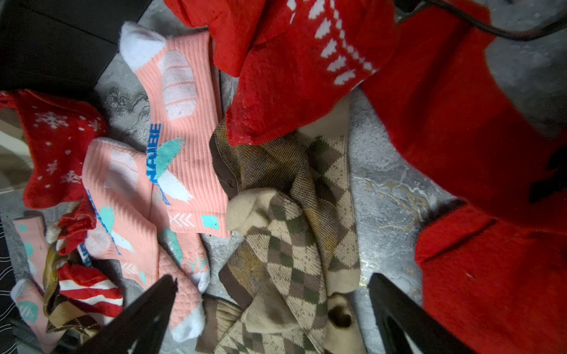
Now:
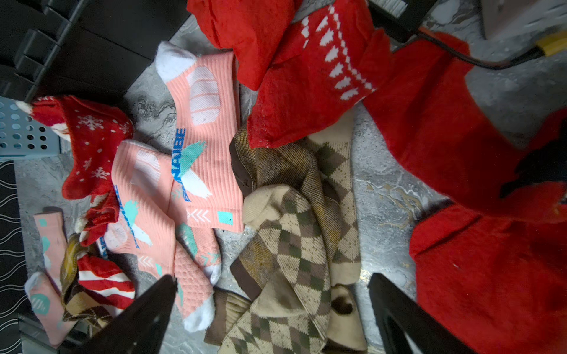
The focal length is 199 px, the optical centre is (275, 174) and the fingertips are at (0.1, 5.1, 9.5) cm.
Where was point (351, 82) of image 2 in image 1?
[347, 63]
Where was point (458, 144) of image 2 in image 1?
[474, 135]
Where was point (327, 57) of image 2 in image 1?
[318, 32]
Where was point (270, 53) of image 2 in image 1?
[249, 30]
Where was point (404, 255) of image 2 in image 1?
[409, 260]
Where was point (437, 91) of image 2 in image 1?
[451, 69]
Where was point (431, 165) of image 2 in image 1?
[442, 160]
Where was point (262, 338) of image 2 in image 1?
[255, 350]
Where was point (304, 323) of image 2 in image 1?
[299, 335]
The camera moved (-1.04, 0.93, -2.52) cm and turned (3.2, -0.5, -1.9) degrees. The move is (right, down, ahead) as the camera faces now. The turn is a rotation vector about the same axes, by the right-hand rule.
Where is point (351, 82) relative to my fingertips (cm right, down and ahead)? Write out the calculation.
Match in image 1: (347, 63)
Lens distortion: small
Without the rotation = (347, 63) rotated by (-3.2, 0.5, 1.9) degrees = (350, 79)
Shift in y = 79 - 82 = -3 px, too small to triangulate
Depth by eye ~ 15.8 cm
Right of the camera ~ 6.0 cm
Down from the camera ~ -6.8 cm
Offset = (right, down, depth) - fingertips = (6.0, -6.8, 15.8) - (0.1, 5.1, 9.5) = (5.9, -11.9, 6.3) cm
Between the fingers? no
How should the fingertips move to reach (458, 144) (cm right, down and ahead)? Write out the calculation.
Match in image 1: (474, 135)
Lens distortion: small
Without the rotation = (474, 135) rotated by (-3.2, 0.5, 1.9) degrees = (477, 153)
Shift in x = 477 - 458 = 19 px
Pixels from centre = 477 - 275 = 202 px
Depth = (focal length * move right - pixels from centre * move ahead) / shift = (199 * (-1.04) - 202 * (-2.52)) / 19 = (-206.96 - (-509.04)) / 19 = 302.08 / 19 = 15.9 cm
Right of the camera ~ 14.7 cm
Down from the camera ~ -2.2 cm
Offset = (right, down, depth) - fingertips = (14.7, -2.2, 15.9) - (0.1, 5.1, 9.5) = (14.6, -7.3, 6.4) cm
Between the fingers? no
